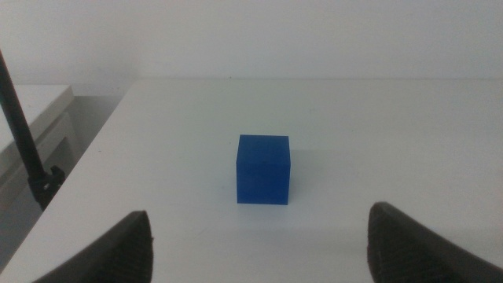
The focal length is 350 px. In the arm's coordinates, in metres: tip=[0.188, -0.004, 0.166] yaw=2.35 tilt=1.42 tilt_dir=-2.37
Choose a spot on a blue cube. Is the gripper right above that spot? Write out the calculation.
Blue cube: at (262, 162)
Spot straight below the gripper: below the image
Offset right in the image ≈ 0.007 m
Offset up in the image ≈ 0.182 m
Image right, in the arm's axes = (cos(yaw), sin(yaw)) = (cos(2.35), sin(2.35)) = (-0.703, 0.711)
Image up, in the arm's axes = (-sin(yaw), cos(yaw)) = (-0.711, -0.703)
Move = offset right × image right + offset up × image up = 0.007 × (-0.703, 0.711) + 0.182 × (-0.711, -0.703) = (-0.134, -0.123) m
Target = tip + move = (0.188, -0.004) + (-0.134, -0.123) = (0.054, -0.127) m
Distance to move = √((-0.134)² + (-0.123)²) = 0.182 m
Lined up (within 0.02 m)? 0.182 ≥ 0.02, so no
